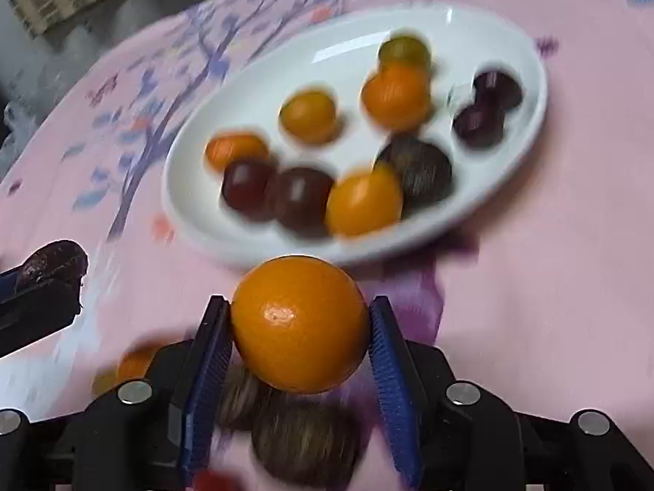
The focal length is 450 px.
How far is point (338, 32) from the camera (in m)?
0.364
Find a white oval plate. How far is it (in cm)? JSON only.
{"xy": [336, 56], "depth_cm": 36.2}
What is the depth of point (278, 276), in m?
0.113
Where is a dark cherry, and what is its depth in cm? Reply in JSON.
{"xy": [247, 177], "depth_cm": 24.4}
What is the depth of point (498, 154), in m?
0.220
